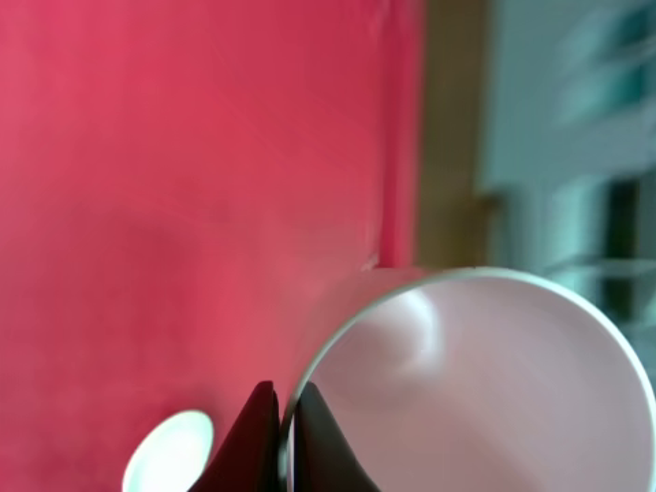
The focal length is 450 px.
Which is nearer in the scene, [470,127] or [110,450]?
[110,450]

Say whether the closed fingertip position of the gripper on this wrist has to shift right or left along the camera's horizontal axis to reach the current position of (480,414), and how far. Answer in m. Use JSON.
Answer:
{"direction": "right", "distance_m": 0.054}

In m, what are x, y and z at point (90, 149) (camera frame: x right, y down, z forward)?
(-0.094, -0.038, 0.167)

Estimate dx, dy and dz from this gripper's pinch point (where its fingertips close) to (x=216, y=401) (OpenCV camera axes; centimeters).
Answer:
(-4.1, 3.6, 10.0)

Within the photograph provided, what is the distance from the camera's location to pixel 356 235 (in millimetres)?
235

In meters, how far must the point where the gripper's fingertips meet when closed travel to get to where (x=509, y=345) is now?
0.07

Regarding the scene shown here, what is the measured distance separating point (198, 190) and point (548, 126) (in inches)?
8.24

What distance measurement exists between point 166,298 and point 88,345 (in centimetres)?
3.5

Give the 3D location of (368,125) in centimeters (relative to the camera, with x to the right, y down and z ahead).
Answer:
(2.1, -6.4, 23.8)

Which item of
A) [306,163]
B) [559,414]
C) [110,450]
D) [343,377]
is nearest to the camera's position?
[559,414]

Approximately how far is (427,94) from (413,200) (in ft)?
0.23

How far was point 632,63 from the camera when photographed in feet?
0.82

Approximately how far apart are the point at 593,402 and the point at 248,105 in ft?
0.56

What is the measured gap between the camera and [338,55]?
22.7 centimetres

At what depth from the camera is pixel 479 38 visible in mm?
288

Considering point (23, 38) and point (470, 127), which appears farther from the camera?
point (470, 127)

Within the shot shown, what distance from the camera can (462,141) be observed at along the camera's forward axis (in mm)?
281

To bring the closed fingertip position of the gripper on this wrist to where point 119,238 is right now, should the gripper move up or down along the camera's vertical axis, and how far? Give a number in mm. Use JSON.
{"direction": "up", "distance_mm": 37}

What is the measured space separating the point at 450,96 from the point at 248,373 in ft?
0.66

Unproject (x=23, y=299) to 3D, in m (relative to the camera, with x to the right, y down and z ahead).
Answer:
(-0.114, 0.020, 0.155)

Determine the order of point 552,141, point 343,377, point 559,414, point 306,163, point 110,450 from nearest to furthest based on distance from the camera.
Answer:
1. point 559,414
2. point 343,377
3. point 110,450
4. point 306,163
5. point 552,141

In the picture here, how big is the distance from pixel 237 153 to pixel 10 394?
132 mm

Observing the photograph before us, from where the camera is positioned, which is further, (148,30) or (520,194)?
(520,194)

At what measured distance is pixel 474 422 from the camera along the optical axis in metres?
0.14

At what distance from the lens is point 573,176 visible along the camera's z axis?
0.26 m

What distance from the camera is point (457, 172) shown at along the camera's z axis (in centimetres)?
27.9

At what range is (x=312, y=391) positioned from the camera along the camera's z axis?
0.09 metres
